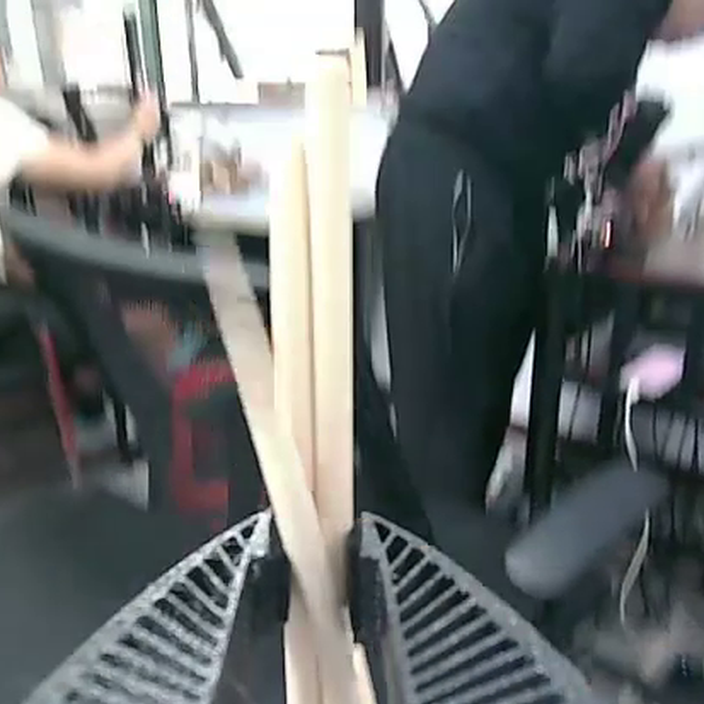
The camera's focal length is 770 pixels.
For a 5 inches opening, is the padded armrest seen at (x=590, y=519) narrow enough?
yes
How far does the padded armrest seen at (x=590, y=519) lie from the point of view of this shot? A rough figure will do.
77 centimeters
